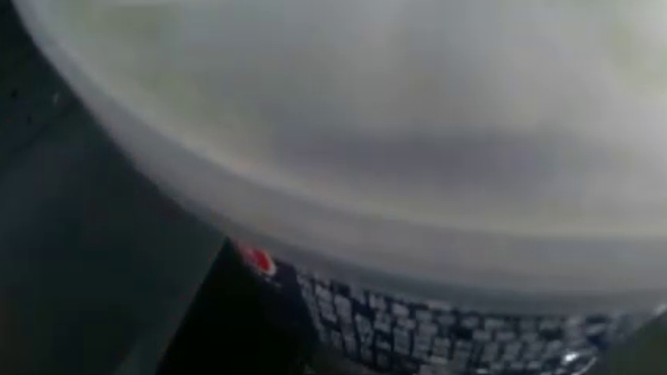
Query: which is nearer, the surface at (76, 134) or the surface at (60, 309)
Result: the surface at (60, 309)
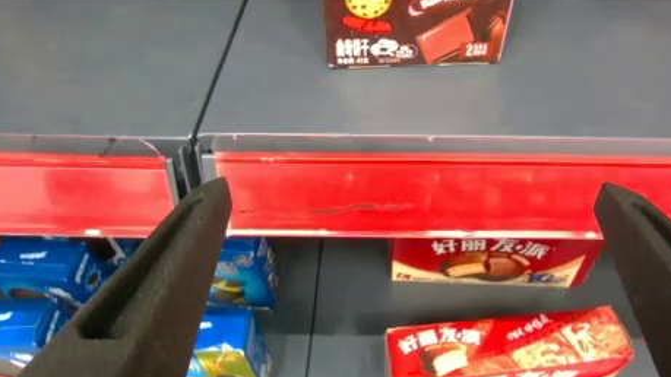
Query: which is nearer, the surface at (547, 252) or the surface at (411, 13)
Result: the surface at (411, 13)
